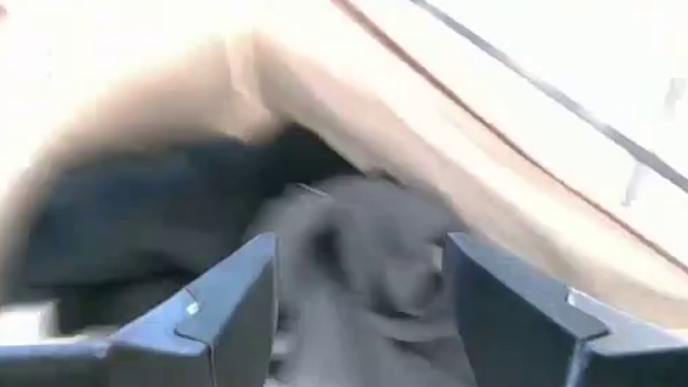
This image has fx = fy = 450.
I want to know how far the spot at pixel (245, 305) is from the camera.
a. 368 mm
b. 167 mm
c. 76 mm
c. 76 mm

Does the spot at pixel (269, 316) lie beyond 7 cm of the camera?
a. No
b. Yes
b. Yes

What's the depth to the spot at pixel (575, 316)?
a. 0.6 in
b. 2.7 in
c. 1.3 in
b. 2.7 in

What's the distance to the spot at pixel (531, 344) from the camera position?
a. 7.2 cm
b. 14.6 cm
a. 7.2 cm

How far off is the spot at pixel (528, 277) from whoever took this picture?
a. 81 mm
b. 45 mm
a. 81 mm

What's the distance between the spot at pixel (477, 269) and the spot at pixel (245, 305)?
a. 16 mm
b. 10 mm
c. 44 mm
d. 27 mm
c. 44 mm

